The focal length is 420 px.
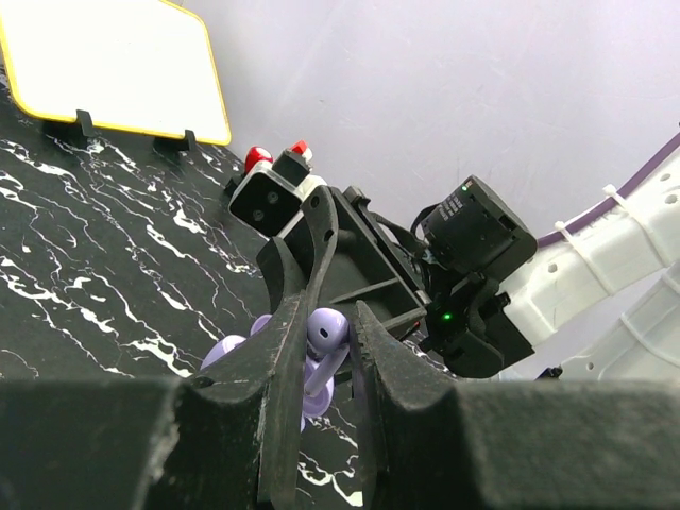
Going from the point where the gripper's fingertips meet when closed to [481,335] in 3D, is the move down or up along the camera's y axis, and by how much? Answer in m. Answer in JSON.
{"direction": "down", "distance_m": 0.040}

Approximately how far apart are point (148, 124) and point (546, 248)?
18.87 inches

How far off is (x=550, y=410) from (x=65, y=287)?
37.1 centimetres

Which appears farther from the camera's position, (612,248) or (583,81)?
(583,81)

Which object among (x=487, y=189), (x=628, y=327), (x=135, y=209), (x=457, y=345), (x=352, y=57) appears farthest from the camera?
(x=352, y=57)

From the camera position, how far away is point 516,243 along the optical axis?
285 mm

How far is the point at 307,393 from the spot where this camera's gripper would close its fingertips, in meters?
0.032

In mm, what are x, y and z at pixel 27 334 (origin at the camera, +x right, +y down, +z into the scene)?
(-209, 52, 282)

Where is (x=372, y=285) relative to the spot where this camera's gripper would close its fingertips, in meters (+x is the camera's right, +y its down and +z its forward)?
(0.024, -0.004, 0.082)

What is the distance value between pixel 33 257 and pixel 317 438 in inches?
10.93

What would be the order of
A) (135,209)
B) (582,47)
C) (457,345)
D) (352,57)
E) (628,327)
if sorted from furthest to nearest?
(352,57)
(582,47)
(135,209)
(628,327)
(457,345)

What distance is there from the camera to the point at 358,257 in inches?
9.29

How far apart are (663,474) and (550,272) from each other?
0.312 m

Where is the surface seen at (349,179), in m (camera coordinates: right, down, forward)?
(0.028, -0.131, 0.695)

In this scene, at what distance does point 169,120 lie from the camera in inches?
21.98

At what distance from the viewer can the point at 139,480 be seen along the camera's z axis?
1.24 inches

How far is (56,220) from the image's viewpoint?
1.213 feet

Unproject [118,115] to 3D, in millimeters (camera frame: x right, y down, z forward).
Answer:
(-256, -171, 494)

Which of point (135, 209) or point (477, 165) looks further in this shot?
point (477, 165)

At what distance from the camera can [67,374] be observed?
0.913 ft

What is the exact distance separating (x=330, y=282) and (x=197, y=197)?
1.255 ft

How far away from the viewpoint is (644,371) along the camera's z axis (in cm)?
35.1

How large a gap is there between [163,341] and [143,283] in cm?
6.5

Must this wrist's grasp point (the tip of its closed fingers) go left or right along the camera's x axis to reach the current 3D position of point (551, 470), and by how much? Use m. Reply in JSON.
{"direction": "right", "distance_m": 0.018}

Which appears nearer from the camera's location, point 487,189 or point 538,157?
point 487,189

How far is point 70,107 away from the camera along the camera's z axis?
446mm

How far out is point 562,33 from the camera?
1.773ft
